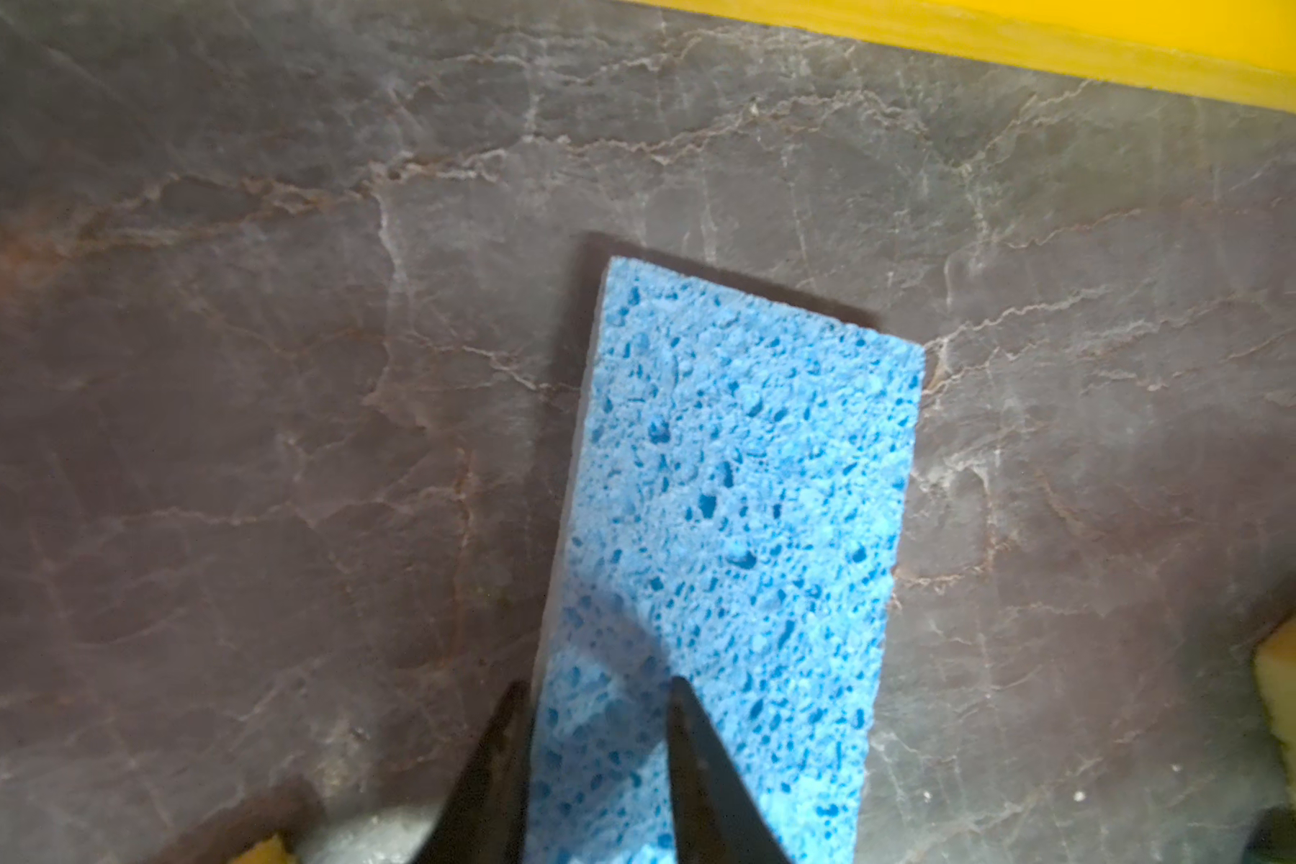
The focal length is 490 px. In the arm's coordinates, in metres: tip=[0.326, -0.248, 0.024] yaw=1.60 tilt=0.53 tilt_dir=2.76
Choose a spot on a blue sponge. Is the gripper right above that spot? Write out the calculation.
Blue sponge: pixel (731, 520)
Spot straight below the gripper: (600, 703)
Gap right in the image ~ 0.028 m
Gap up in the image ~ 0.033 m
Image right, in the arm's axes = (cos(yaw), sin(yaw)) = (cos(1.60), sin(1.60)) = (-0.029, 1.000)
Image up, in the arm's axes = (-sin(yaw), cos(yaw)) = (-1.000, -0.029)
Move = gap right * image right + gap up * image up = 0.028 * (-0.029, 1.000) + 0.033 * (-1.000, -0.029) = (-0.034, 0.027) m
Target = tip + move = (0.326, -0.248) + (-0.034, 0.027) = (0.292, -0.221) m
Length of the move = sqrt((-0.034)**2 + 0.027**2) = 0.043 m
Lined up (within 0.02 m)? 0.043 >= 0.02, so no
